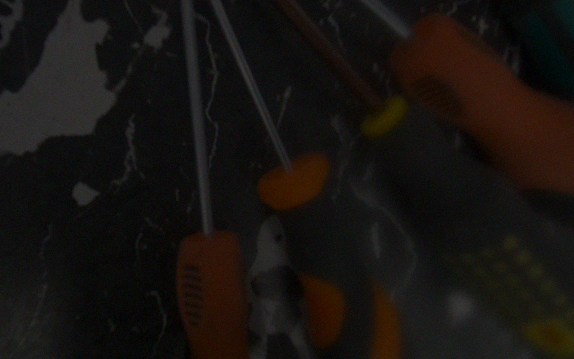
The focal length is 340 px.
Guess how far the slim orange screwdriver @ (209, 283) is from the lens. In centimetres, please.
8.1 cm.
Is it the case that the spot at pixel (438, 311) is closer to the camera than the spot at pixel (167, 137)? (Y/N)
N.
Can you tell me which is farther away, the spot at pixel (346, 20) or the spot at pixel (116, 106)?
The spot at pixel (346, 20).
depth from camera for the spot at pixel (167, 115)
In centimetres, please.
8.6 cm.
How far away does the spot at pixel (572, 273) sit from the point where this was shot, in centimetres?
10.2 cm.
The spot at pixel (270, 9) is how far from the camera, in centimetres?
9.4 cm.
